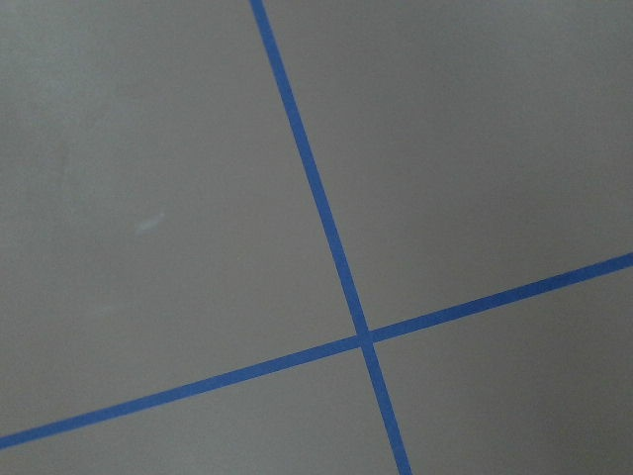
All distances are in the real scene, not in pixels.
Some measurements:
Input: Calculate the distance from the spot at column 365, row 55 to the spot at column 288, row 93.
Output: approximately 69mm
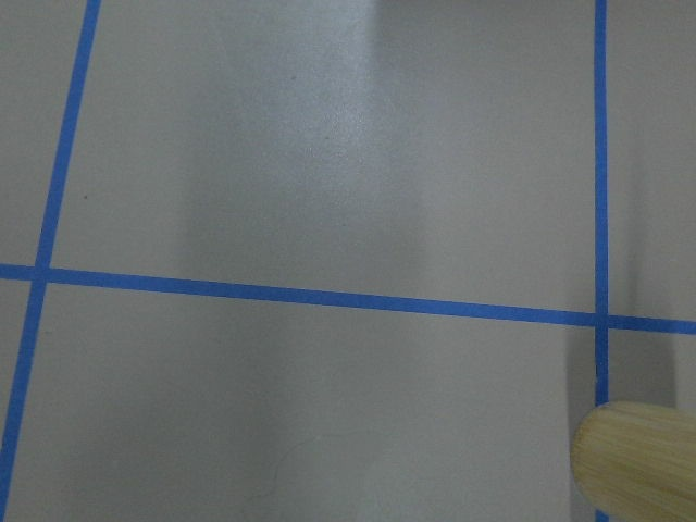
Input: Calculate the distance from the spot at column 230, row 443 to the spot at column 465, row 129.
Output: approximately 285mm
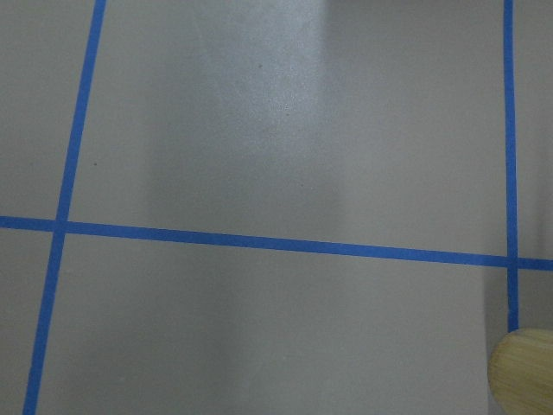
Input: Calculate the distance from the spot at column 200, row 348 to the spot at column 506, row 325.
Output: approximately 268mm
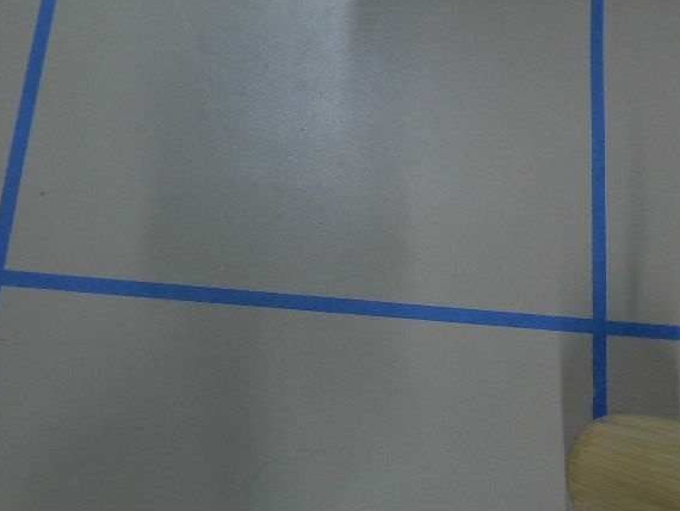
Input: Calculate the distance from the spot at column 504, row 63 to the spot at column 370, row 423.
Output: approximately 273mm
